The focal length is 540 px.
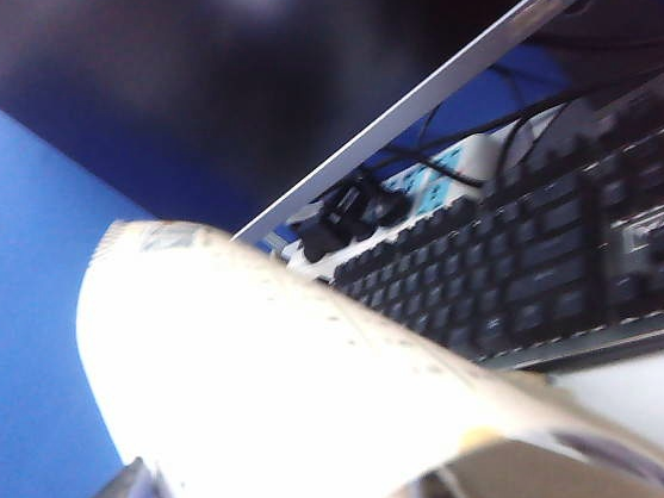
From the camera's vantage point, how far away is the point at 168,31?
30.2cm

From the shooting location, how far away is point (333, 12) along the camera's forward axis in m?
0.274

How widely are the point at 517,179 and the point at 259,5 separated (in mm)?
193

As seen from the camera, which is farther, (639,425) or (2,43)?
(2,43)

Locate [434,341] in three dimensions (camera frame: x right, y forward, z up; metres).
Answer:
(0.064, 0.338, -0.058)

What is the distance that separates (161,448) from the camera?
101mm

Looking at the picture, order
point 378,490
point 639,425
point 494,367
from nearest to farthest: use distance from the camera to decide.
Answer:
point 378,490
point 639,425
point 494,367

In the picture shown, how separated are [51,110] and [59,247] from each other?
9.97 inches

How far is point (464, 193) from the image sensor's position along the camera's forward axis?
1.421ft

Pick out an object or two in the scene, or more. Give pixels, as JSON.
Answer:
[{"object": "page", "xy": [302, 397]}]

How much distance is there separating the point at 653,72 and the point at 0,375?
60.2 cm

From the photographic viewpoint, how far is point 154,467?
9.7 centimetres

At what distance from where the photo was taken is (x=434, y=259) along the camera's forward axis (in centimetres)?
38.5

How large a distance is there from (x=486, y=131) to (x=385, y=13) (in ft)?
0.747

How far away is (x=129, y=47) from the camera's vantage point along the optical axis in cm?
31.6

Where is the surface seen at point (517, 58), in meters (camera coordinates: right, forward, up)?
(0.146, 0.430, 0.150)

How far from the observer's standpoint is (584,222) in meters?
0.289
